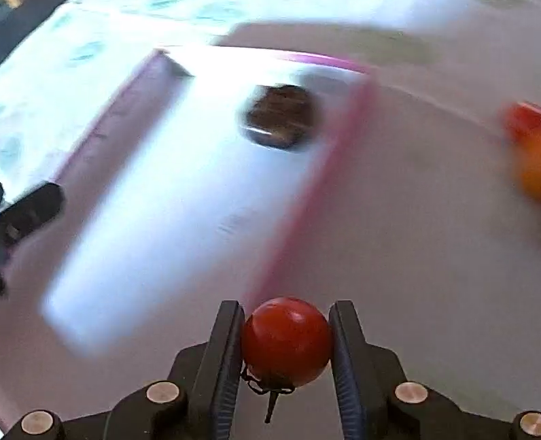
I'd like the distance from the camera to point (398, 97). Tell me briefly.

Estimated at 25.4 centimetres.

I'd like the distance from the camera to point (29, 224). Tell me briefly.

Estimated at 16.8 centimetres.

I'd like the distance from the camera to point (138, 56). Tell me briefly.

Estimated at 38.3 centimetres.

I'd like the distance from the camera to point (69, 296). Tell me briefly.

Estimated at 25.5 centimetres.

